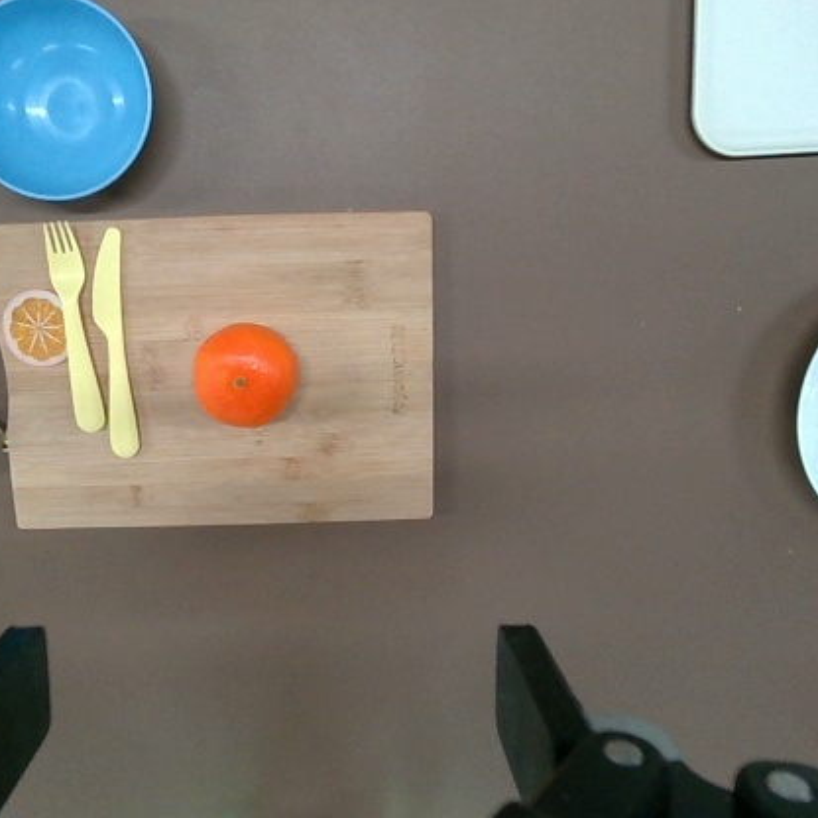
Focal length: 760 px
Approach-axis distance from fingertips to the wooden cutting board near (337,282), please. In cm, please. 40.9 cm
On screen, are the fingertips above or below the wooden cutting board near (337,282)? below
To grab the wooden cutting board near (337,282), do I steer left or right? right
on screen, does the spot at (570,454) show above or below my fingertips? above
